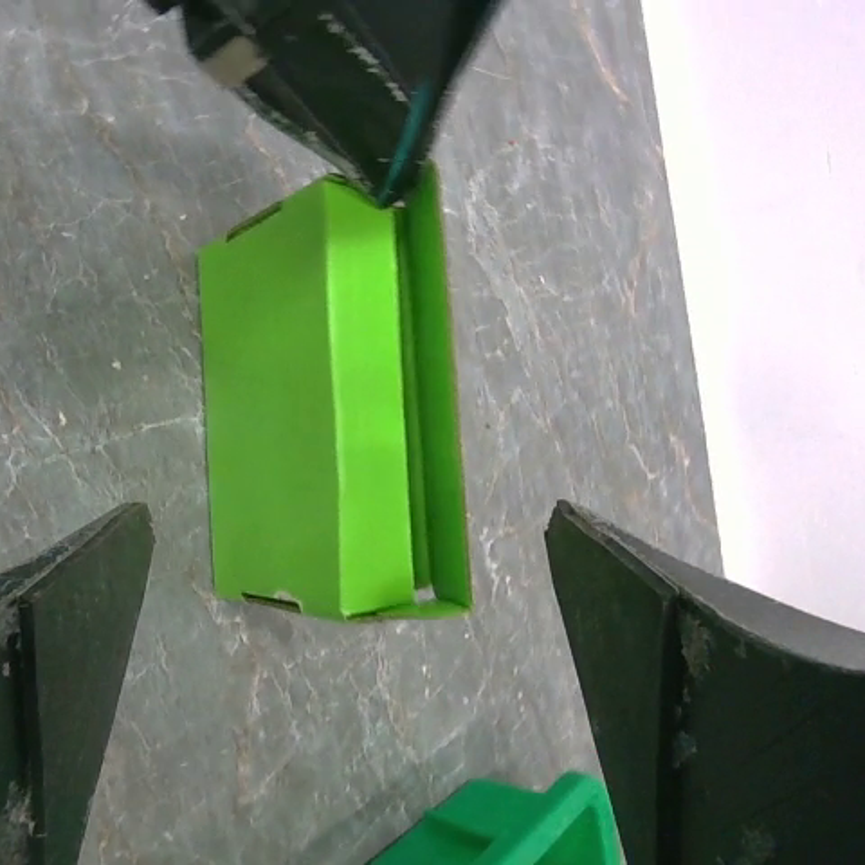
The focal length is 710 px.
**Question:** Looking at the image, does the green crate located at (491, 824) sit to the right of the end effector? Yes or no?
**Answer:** yes

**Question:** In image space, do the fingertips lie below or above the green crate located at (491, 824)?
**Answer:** Above.

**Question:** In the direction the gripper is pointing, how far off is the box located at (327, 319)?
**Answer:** Roughly 2.8 inches.

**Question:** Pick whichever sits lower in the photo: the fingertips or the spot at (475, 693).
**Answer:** The spot at (475, 693).

